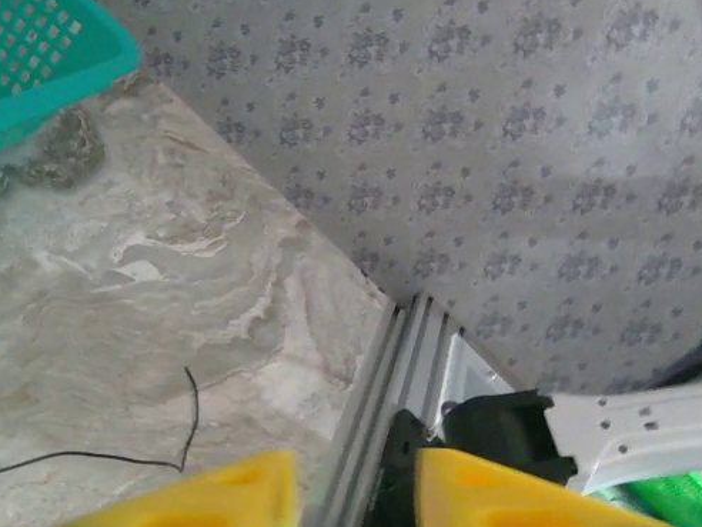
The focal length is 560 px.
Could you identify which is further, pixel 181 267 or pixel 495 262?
pixel 495 262

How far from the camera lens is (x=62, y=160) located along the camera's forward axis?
17.12 inches

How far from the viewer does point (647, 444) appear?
36.8 cm

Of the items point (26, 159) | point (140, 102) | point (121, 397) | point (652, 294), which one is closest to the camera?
point (121, 397)

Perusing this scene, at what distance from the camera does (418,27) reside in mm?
582

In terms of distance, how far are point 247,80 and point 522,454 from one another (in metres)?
0.503

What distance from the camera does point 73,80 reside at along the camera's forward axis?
33.6 cm

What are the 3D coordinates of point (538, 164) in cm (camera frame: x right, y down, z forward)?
(20.6, -10.8, 61.5)

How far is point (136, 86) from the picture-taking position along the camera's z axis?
558mm

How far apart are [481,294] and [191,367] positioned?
0.411 meters

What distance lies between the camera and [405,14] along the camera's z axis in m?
0.580

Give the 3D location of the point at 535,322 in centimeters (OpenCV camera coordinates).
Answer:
(23.2, 7.3, 70.2)

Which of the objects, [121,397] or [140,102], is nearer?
[121,397]

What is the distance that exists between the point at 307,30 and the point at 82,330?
408 mm

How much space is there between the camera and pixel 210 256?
0.486 m

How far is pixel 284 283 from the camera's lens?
1.754 feet

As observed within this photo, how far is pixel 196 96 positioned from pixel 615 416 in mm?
565

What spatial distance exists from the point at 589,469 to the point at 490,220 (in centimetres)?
34.9

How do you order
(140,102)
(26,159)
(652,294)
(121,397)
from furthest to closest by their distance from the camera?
(652,294), (140,102), (26,159), (121,397)

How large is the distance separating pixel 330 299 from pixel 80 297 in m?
0.254

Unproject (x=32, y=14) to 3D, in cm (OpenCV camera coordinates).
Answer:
(-22.9, -17.8, 39.8)

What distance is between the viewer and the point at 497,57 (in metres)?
0.577

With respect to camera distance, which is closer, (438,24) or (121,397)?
(121,397)
